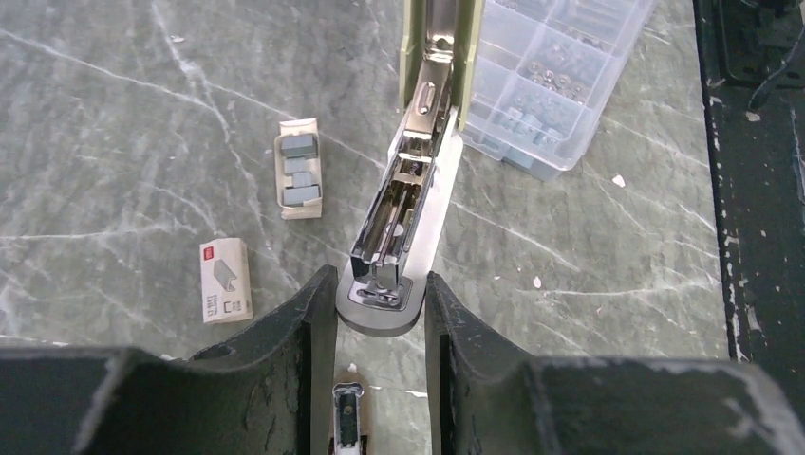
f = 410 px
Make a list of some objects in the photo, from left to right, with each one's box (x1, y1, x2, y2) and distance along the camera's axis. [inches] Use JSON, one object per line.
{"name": "small staple box", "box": [199, 238, 253, 324], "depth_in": 10.7}
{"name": "small staple box", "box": [274, 118, 323, 220], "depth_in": 12.2}
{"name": "clear plastic organizer box", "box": [462, 0, 656, 181], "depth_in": 11.9}

